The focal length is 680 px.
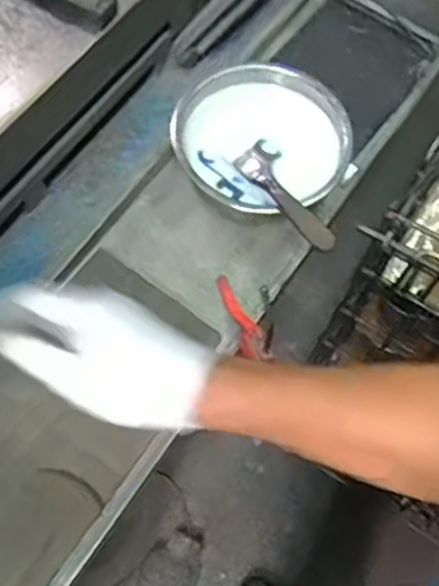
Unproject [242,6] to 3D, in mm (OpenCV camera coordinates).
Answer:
(27, -342, 812)

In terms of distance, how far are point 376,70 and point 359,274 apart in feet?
0.811

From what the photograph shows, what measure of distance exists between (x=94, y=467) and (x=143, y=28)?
0.461 meters

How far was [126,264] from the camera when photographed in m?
0.674

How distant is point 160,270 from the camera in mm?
665

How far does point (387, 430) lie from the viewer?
0.403m

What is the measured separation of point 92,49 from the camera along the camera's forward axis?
2.232 ft

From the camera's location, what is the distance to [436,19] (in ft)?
5.952

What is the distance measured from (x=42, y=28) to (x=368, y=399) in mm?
503

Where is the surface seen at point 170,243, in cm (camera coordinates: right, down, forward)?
(-5.0, -5.0, 68.4)

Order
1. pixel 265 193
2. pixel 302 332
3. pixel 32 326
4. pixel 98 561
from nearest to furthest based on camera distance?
1. pixel 32 326
2. pixel 265 193
3. pixel 98 561
4. pixel 302 332

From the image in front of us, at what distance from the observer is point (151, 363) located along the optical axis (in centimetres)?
39.3

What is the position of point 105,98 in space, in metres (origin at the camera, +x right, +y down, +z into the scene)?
(-0.127, -0.215, 0.747)

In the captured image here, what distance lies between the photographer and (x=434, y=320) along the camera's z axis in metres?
0.706

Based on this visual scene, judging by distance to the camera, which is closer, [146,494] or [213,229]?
[213,229]

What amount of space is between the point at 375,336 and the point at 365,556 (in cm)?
67.2

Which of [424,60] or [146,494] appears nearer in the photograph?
[424,60]

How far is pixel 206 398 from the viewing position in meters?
0.394

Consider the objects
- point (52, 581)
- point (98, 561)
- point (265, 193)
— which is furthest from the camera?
point (98, 561)

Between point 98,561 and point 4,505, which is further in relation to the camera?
point 98,561

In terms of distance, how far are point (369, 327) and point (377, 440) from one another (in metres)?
0.407

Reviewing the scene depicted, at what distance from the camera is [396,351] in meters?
0.800

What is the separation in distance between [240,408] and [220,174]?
316mm
